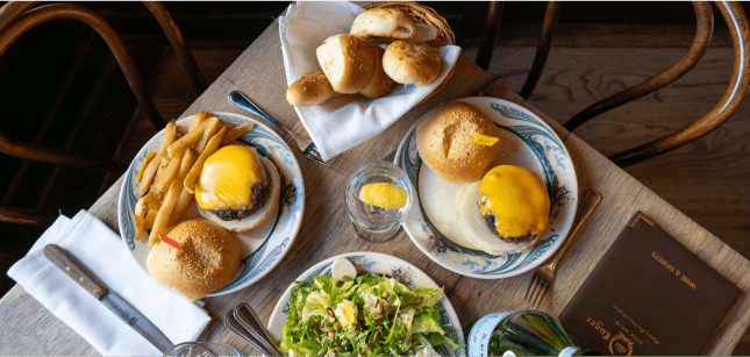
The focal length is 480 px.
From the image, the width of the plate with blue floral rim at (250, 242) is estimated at 10 in.
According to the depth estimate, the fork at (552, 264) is 26 in from the camera.
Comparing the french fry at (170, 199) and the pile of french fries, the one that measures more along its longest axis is the pile of french fries.
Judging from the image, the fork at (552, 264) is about 7 in long.
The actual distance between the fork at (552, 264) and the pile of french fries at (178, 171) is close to 21 in.
